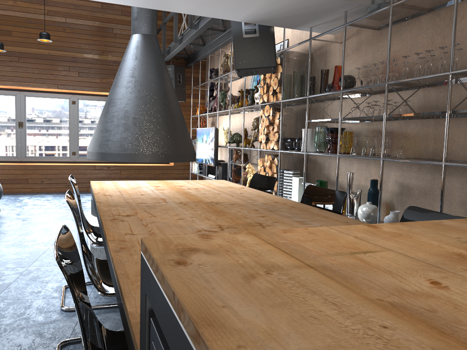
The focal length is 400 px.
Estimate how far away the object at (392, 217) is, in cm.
330.6
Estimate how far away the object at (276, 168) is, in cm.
480.7
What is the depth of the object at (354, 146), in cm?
355.4
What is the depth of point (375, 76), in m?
3.27
